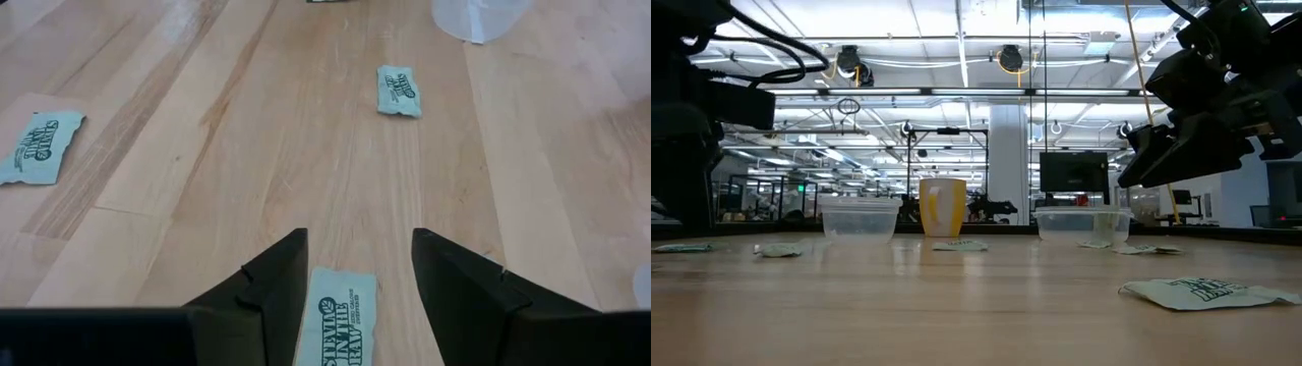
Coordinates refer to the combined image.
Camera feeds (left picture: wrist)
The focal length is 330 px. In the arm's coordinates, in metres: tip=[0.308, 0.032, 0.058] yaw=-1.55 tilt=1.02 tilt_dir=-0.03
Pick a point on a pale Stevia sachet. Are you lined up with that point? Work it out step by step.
Pale Stevia sachet: pixel (339, 326)
Where the gripper would land if it went straight down: (336, 311)
Error right in the picture ≈ 0.002 m
Error up in the picture ≈ -0.007 m
Picture right, in the arm's axes = (cos(yaw), sin(yaw)) = (cos(-1.55), sin(-1.55)) = (0.021, -1.000)
Picture up, in the arm's axes = (-sin(yaw), cos(yaw)) = (1.000, 0.021)
Move = error right · picture right + error up · picture up = 0.002 · (0.021, -1.000) + (-0.007) · (1.000, 0.021) = (-0.007, -0.002) m
Target = tip + move = (0.308, 0.032) + (-0.007, -0.002) = (0.301, 0.030) m
Length of the move = √((-0.007)² + (-0.002)²) = 0.007 m
Lined up (within 0.02 m)? 0.007 < 0.02, so yes
